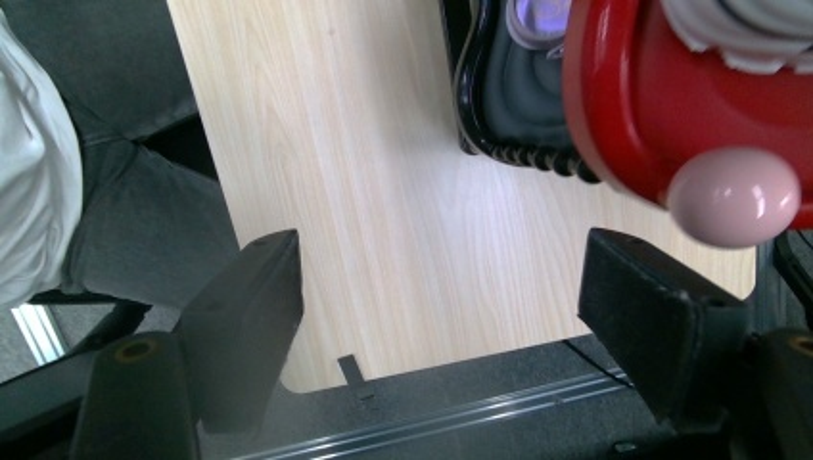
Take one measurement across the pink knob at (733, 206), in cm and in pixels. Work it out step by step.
Real size: about 3.0 cm
Edges: (733, 148), (733, 248)
Size in the image = 248 - 148 = 100 px
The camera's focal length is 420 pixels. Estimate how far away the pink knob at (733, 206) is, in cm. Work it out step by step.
Distance = focal length * real size / size in the image = 420 * 3.0 / 100 = 12.6 cm
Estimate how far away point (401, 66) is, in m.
0.43
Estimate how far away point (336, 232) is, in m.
0.47
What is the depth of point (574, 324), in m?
0.51
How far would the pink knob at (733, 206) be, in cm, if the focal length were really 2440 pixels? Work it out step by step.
Distance = focal length * real size / size in the image = 2440 * 3.0 / 100 = 73.2 cm
